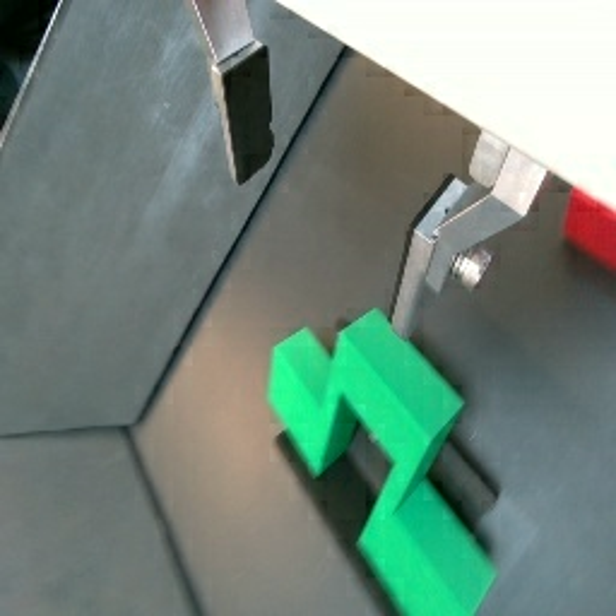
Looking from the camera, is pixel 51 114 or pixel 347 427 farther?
pixel 51 114

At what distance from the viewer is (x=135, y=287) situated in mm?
366

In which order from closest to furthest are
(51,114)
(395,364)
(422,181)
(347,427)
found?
(395,364)
(347,427)
(422,181)
(51,114)

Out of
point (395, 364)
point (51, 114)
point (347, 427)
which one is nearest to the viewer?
point (395, 364)

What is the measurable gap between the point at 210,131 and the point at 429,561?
1.004ft

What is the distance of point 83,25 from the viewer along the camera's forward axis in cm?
32.0

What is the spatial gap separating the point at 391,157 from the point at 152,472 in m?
0.322

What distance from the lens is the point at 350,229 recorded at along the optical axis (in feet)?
1.027

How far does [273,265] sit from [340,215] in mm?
71

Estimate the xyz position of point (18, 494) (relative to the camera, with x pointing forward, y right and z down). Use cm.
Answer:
(35.9, -27.3, 13.6)

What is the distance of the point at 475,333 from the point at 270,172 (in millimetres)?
209

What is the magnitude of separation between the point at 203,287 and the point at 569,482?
31.0 cm

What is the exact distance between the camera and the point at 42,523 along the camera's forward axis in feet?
1.139

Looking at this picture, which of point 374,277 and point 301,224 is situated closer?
point 374,277

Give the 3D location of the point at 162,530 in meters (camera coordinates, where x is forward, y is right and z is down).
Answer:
(0.354, -0.132, 0.159)

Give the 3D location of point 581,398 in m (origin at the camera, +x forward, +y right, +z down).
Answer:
(0.220, 0.165, 0.040)

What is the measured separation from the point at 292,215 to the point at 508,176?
272 mm

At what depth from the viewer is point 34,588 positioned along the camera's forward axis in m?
0.319

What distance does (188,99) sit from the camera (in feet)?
1.106

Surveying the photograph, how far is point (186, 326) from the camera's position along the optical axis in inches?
14.95

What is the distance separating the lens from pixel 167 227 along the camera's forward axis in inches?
14.06

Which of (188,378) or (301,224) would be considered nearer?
(301,224)

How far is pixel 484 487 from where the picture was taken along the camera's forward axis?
19.6 centimetres
